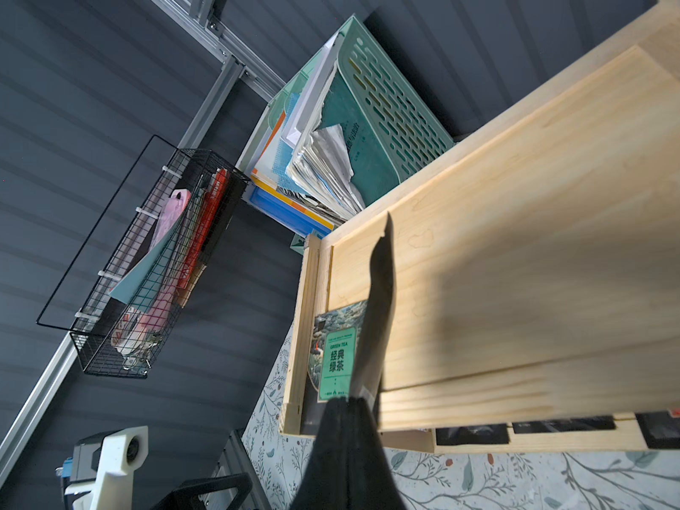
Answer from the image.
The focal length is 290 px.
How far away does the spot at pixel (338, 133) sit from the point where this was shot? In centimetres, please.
37.9
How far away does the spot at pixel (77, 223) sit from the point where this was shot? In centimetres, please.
52.4
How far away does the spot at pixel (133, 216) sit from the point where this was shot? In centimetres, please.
56.4
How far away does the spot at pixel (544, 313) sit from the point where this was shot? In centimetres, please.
13.3
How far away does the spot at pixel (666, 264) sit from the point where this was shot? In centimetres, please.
10.8
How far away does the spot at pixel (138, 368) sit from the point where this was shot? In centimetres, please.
46.9
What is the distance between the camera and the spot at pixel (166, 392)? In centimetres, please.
62.9
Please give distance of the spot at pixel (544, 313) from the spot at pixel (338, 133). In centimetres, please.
31.9
